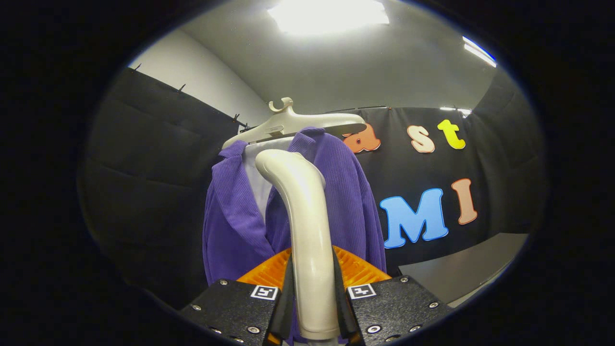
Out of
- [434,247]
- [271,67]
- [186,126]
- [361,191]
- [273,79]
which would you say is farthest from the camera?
[273,79]

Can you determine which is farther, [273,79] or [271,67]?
[273,79]

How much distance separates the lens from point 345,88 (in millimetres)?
2076

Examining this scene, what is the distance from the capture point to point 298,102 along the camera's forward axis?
2.49 metres

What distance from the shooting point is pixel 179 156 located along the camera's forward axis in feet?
2.04

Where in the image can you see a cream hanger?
(288, 122)

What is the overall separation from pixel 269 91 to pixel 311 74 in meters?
0.78

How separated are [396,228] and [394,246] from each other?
0.10 metres

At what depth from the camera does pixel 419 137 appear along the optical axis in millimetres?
787

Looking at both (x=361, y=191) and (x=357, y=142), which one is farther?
(x=357, y=142)

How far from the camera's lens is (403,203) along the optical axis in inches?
27.15

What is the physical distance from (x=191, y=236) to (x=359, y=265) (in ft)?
2.83

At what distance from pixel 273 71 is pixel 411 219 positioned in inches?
97.17

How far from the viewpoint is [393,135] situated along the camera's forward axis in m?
0.85

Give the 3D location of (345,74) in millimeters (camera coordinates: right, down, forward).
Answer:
(474, -1736, 1754)

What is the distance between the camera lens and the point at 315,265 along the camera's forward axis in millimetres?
95

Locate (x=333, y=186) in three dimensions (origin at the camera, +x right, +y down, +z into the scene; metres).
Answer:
(0.033, 0.013, 0.240)

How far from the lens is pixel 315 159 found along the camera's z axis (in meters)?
0.26
